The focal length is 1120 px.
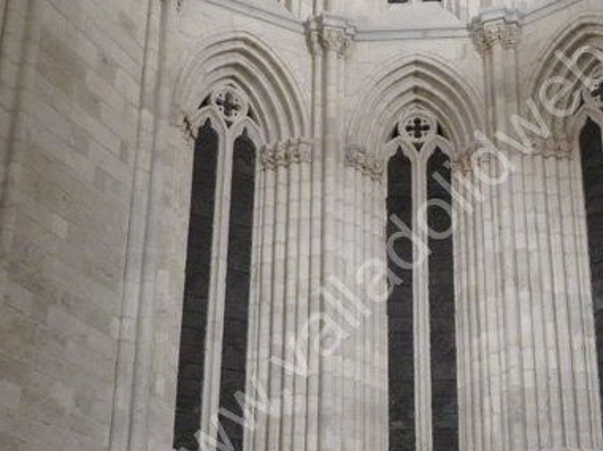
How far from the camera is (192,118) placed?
14.9m

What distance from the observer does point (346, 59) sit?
15.8 meters

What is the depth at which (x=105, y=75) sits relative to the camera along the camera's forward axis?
13.5m

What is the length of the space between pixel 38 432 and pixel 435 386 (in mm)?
5254

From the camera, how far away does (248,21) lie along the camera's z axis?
1560cm

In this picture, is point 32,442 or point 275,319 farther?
point 275,319

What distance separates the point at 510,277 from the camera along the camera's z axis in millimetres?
13939

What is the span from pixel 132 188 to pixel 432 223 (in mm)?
4150

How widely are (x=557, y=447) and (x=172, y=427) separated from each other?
454 cm

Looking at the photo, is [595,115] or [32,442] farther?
[595,115]

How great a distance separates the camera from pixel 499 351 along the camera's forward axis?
13704 millimetres

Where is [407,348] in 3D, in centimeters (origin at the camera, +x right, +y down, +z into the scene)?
(137, 160, 1448)

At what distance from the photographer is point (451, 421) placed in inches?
552

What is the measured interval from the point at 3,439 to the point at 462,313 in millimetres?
6117

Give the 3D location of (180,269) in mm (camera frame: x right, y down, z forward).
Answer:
(-1478, 539, 13954)

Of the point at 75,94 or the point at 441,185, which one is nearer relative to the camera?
the point at 75,94

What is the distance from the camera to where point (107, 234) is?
1286 cm

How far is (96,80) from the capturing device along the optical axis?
13.3 meters

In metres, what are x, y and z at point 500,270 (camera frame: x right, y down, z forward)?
(2.53, 0.57, 14.09)

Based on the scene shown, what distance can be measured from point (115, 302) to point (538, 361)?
16.7 feet

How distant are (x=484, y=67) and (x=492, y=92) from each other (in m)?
0.48
